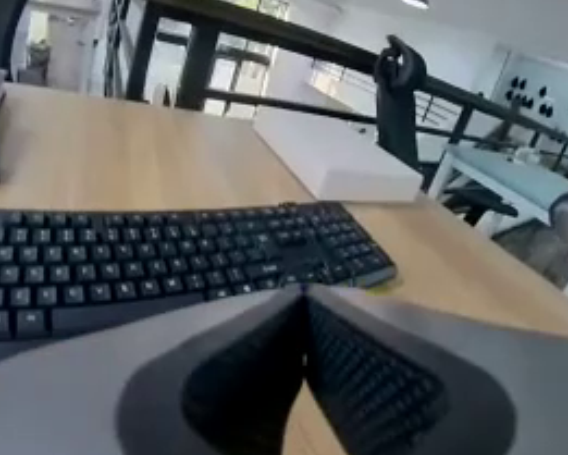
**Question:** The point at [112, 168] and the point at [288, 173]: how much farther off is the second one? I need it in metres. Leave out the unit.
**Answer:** 0.169

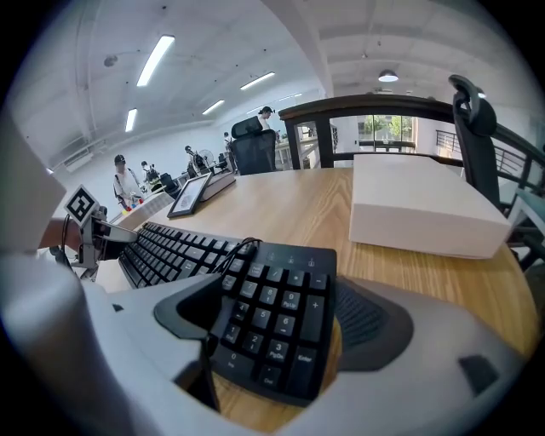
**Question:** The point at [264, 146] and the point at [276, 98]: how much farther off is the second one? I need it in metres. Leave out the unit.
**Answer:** 2.588

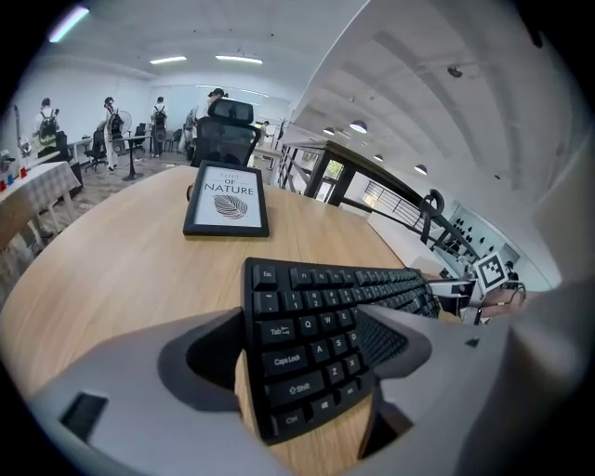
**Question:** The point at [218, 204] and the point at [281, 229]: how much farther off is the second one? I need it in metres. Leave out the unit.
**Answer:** 0.067

